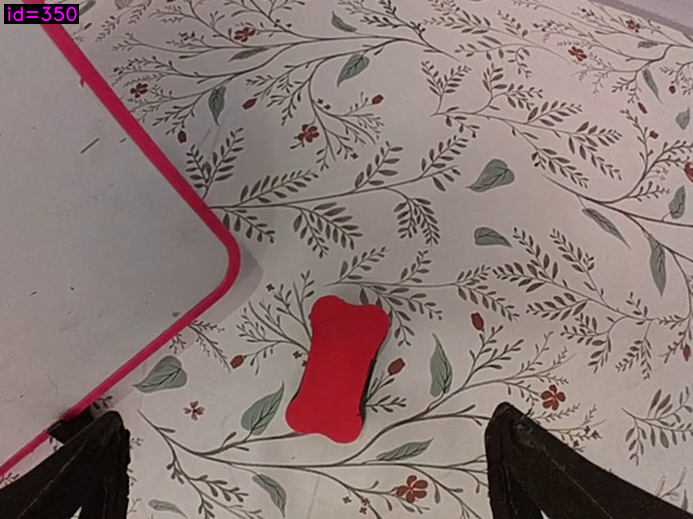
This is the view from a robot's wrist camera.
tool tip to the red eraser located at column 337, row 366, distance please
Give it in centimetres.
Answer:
10
